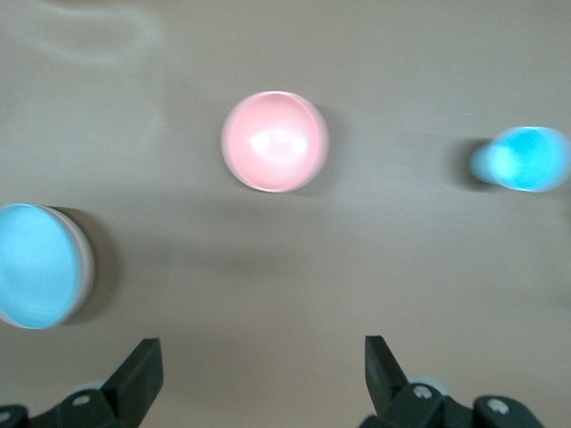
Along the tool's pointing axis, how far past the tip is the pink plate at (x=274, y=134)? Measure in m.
0.360

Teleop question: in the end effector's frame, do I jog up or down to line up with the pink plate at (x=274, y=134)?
up

